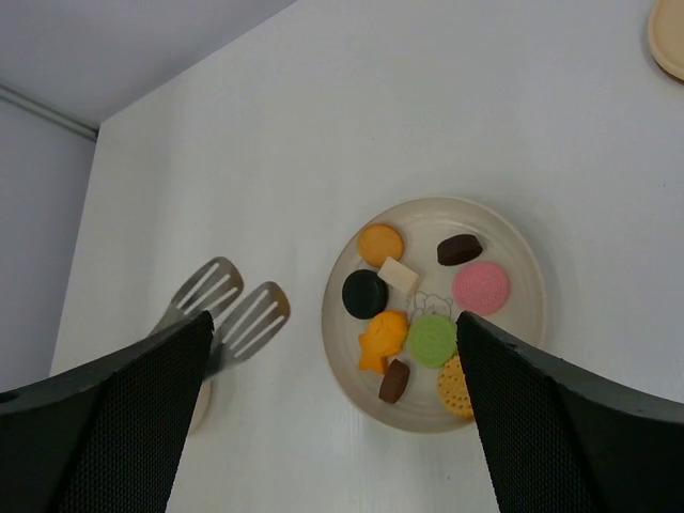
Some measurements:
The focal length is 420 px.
<question>Which has the larger distance to the camera, pixel x=433, y=177 or pixel x=29, y=112? Reply in plain English.</question>
<answer>Pixel x=29, y=112 is further away.</answer>
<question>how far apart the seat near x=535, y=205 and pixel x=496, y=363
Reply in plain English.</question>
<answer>I don't see the seat anywhere in the frame.</answer>
